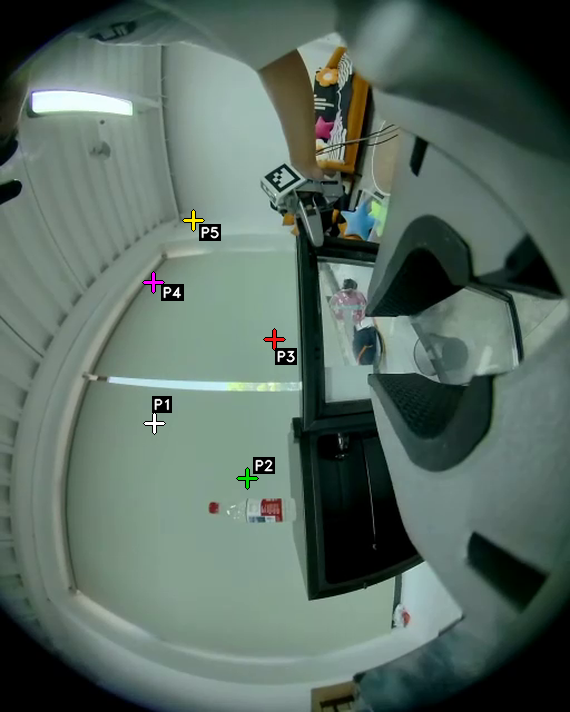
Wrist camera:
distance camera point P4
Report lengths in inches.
Approx. 60.0 inches.

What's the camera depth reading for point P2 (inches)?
Approx. 27.9 inches.

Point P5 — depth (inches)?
Approx. 84.7 inches.

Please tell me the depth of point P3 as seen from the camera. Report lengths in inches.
Approx. 46.4 inches.

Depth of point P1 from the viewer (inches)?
Approx. 31.3 inches.

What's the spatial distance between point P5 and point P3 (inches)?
Approx. 105.4 inches.

